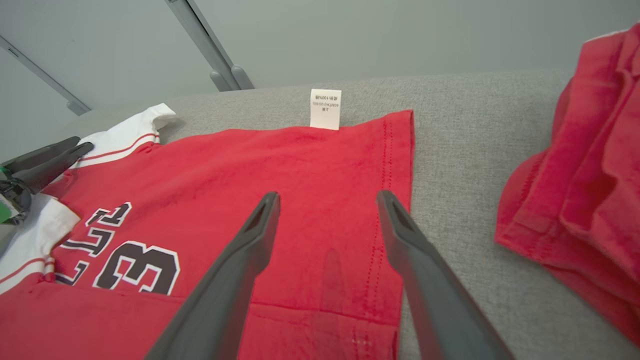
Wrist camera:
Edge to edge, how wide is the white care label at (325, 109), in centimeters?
2.3 centimeters.
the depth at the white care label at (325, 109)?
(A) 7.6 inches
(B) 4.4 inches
(A) 7.6 inches
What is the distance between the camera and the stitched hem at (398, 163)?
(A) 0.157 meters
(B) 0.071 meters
(A) 0.157 meters
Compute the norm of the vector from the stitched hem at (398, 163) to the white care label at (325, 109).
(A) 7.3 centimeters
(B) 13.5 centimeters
(A) 7.3 centimeters
